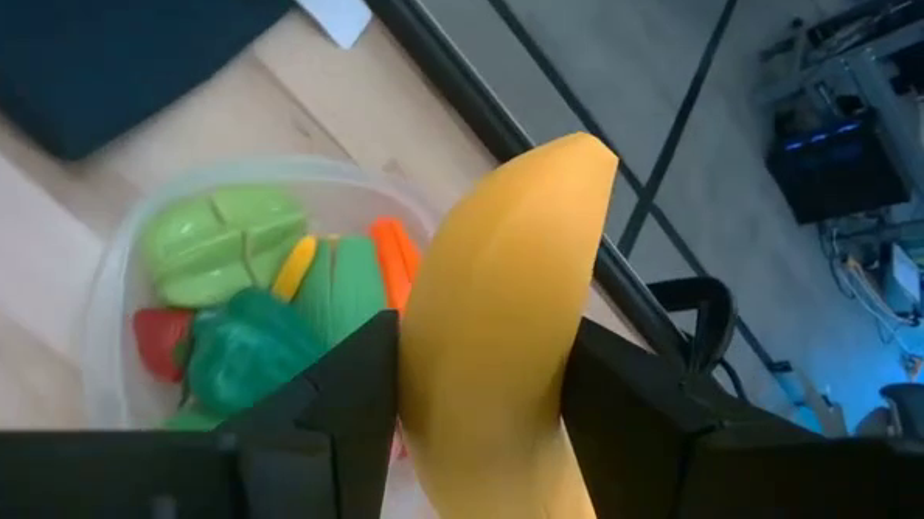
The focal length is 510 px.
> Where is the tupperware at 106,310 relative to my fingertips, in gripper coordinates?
left by 132 millimeters, down by 34 millimeters, forward by 71 millimeters
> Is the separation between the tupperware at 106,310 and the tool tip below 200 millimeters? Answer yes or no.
yes
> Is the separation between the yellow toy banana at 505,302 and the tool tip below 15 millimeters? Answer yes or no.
no
